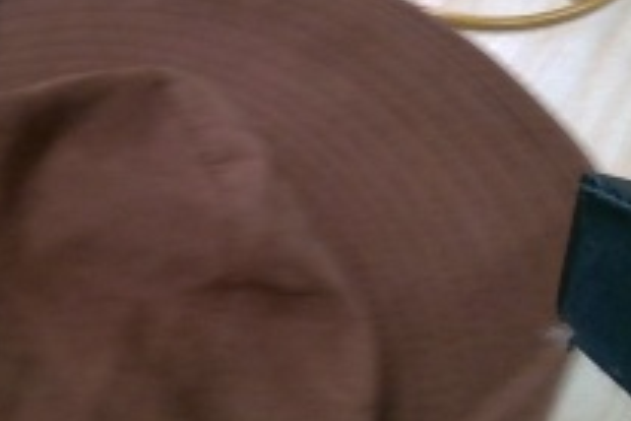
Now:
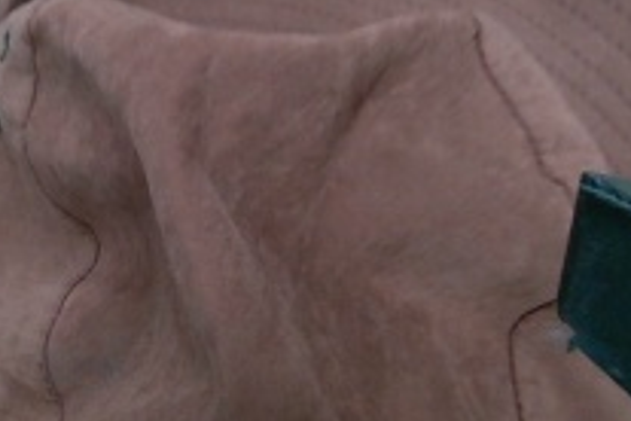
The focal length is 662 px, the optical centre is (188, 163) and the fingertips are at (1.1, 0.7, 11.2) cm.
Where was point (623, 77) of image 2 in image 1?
[365, 108]
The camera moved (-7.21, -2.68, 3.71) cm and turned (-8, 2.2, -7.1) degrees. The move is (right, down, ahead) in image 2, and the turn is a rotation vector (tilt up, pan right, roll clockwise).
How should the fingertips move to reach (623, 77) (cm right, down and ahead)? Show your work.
Same point in image 1: (365, 108)
Lens distortion: small
Corrected for the turn = (365, 108) rotated by (8, -2.2, 7.1) degrees = (352, 36)
Disparity in x = 352 − 623 = -271 px
Pixels from centre = 352 − 188 = 164 px
Depth = (focal length × move right − pixels from centre × move ahead) / disparity = (662 × (-7.21) − 164 × 3.71) / (-271) = (-4773.02 − 608.44) / (-271) = -5381.46 / (-271) = 19.9 cm
Right of the camera = (x − centre x) × depth / focal length = (623 − 188) × 19.9 / 662 = 13.1 cm
Down from the camera = (y − centre y) × depth / focal length = (77 − 163) × 19.9 / 662 = -2.6 cm
Offset = (right, down, depth) − fingertips = (13.1, -2.6, 19.9) − (1.1, 0.7, 11.2) = (12.0, -3.3, 8.7) cm
Between the fingers? no
